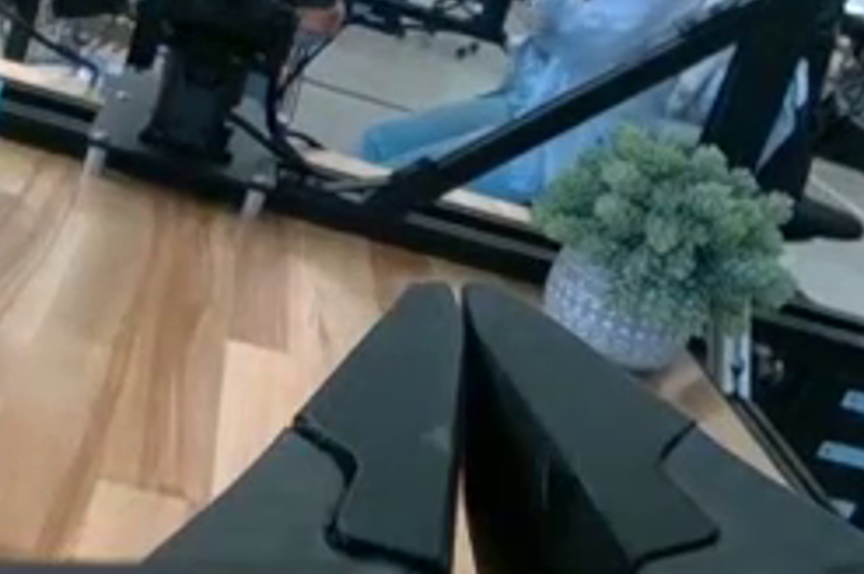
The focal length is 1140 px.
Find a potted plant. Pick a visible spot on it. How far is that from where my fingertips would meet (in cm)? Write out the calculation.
Where the fingertips would meet: pixel (476, 342), depth ≈ 11.0 cm
Potted plant: pixel (662, 218), depth ≈ 65.6 cm
Ahead = object depth − fingertip depth = 65.6 − 11.0 = 54.6 cm
Right of the fingertips ≈ 15.9 cm
Down from the fingertips ≈ 2.4 cm
Total distance = √(ahead² + right² + down²) = √(54.6² + 15.9² + 2.4²) = 56.9 cm
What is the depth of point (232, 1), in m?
0.607
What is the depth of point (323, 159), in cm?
87.9
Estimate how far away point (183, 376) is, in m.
0.527
